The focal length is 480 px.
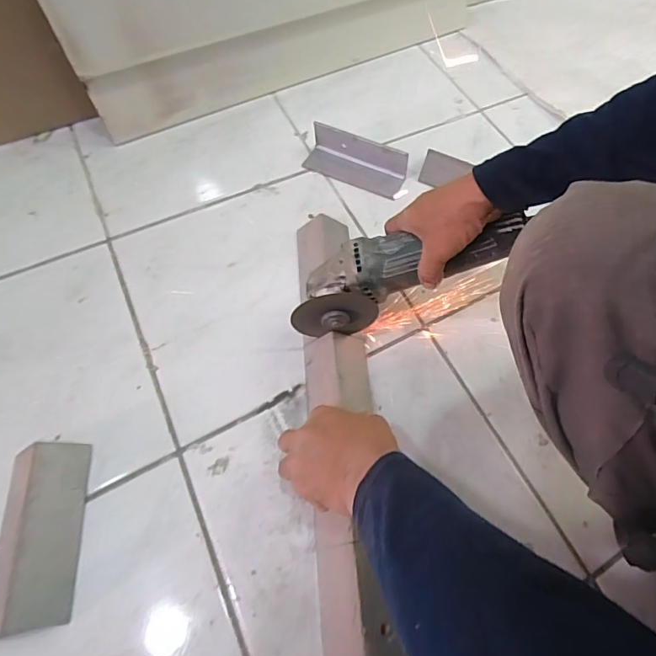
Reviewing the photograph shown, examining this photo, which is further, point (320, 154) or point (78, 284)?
point (320, 154)

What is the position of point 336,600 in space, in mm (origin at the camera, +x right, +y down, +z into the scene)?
(12, 232, 459)

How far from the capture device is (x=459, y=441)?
1.736 ft

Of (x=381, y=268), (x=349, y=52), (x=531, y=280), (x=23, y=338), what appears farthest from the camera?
(x=349, y=52)

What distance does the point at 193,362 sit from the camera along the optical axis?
58.9 centimetres

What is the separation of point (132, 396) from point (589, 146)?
524 millimetres

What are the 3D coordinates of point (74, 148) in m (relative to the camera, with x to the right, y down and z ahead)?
(-0.373, -0.273, 0.752)

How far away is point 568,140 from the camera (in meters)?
0.365

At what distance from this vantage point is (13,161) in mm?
746

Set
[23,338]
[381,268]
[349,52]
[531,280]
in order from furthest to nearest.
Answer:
1. [349,52]
2. [23,338]
3. [381,268]
4. [531,280]

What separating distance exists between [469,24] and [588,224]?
2.730ft

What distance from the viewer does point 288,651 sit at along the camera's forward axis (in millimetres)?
469

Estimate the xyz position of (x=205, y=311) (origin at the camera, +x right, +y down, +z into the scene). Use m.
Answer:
(-0.143, -0.025, 0.614)

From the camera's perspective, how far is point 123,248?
66.3 centimetres

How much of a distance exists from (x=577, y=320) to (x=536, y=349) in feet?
0.099

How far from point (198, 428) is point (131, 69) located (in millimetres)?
502

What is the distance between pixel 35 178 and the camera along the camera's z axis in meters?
0.731

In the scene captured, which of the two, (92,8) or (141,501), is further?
(92,8)

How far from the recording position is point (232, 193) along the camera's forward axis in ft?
2.273

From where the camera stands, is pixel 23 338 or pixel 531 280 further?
pixel 23 338

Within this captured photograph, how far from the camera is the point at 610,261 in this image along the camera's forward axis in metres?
0.196

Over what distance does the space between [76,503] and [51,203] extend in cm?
40.7

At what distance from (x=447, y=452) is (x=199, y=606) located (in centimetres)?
26.7
